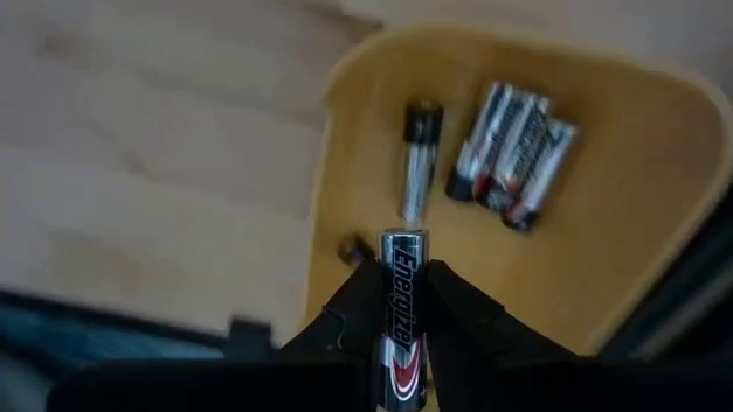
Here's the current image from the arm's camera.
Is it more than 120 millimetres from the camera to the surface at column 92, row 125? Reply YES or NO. YES
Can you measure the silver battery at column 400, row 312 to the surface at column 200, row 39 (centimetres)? around 12.4 centimetres
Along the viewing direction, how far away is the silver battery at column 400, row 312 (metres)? around 0.095 metres
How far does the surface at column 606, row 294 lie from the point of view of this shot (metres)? around 0.137 metres
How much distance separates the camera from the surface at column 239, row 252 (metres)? around 0.204 metres
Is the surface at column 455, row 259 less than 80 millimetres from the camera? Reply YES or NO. NO
